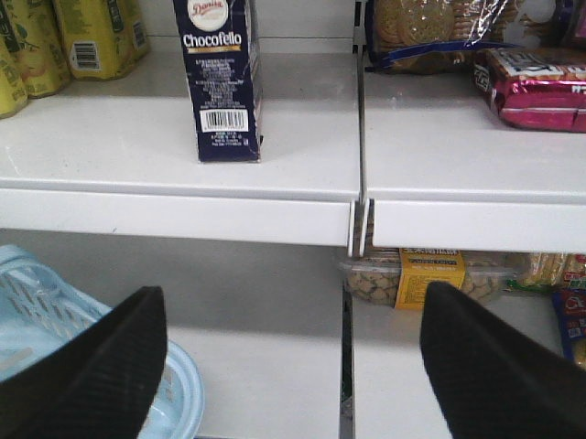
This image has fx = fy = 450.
What's the distance from my viewpoint to the spot at column 26, row 220? A rough figure will do. Spell it out.
thirty-two centimetres
The spot at column 225, row 251 — depth? A rough figure will do. Spell it out.
seventy-two centimetres
What depth does the camera see the spot at column 550, row 37 at? A rough figure will do. Spell it out.
forty-three centimetres
How far is the spot at column 283, row 337 from me, looking through this camera? A rough figure will do. Spell it out.
fifty-eight centimetres
